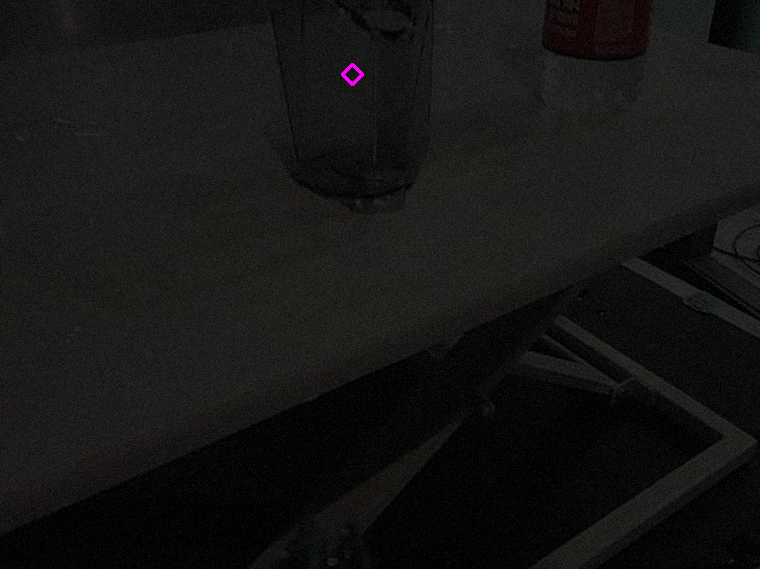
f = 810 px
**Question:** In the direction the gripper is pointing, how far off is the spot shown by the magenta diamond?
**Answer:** Around 277 mm

